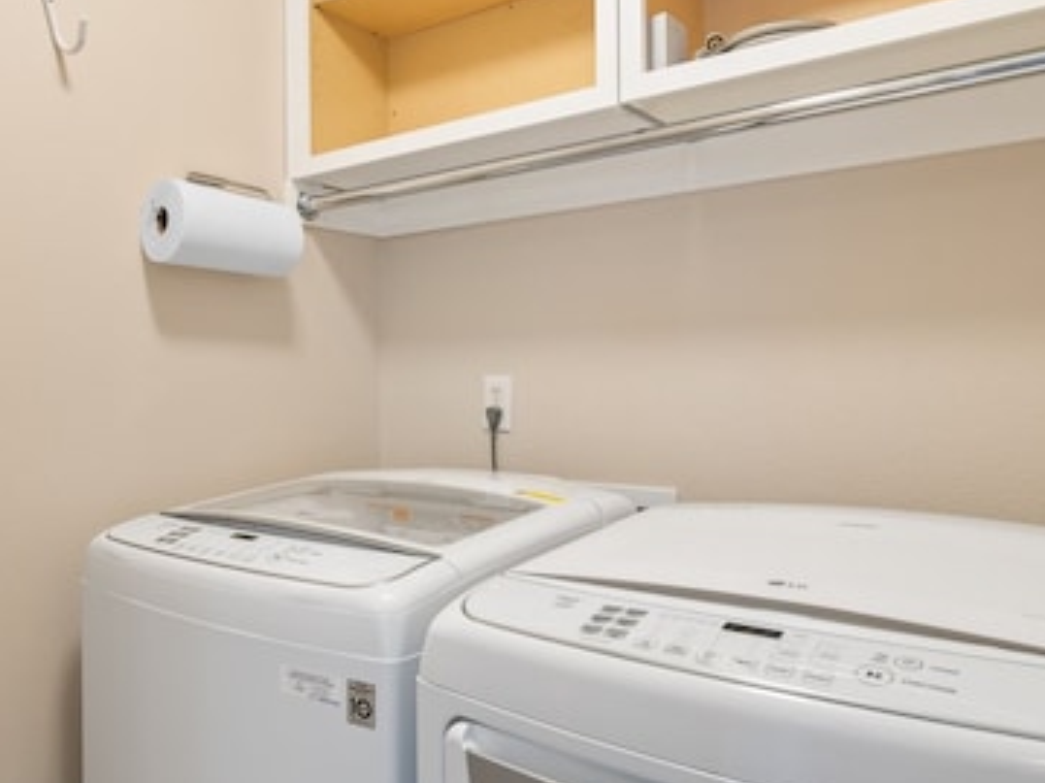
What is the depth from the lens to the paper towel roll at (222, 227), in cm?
140.3
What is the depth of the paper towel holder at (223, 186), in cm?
156.3
